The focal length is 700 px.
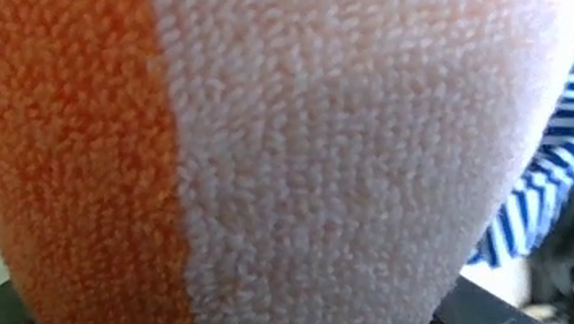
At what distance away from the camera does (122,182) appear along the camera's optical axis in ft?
0.200

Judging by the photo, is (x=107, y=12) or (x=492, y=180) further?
(x=492, y=180)

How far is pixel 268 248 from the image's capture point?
0.067 metres

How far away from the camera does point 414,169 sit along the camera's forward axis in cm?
6.7

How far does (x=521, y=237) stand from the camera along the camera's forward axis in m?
0.337

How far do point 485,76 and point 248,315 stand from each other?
0.107 feet

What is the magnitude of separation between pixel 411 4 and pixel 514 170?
26 millimetres

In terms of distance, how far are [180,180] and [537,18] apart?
34mm

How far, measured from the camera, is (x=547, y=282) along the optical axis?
48.5cm

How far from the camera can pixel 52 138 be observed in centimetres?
5.9

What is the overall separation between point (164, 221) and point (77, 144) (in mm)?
11

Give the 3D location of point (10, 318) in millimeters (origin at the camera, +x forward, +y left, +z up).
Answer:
(85, 34, -19)

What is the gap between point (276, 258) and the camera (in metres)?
0.068

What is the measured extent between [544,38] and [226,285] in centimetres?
3.8

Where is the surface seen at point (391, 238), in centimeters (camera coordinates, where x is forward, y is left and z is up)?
(7.1, -1.0, -0.8)

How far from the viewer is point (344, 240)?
0.227 ft

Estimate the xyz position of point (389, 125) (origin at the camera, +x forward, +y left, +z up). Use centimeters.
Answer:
(6.3, -0.9, 0.3)

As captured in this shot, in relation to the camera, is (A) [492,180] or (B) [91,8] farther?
(A) [492,180]

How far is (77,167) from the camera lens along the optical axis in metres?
0.061
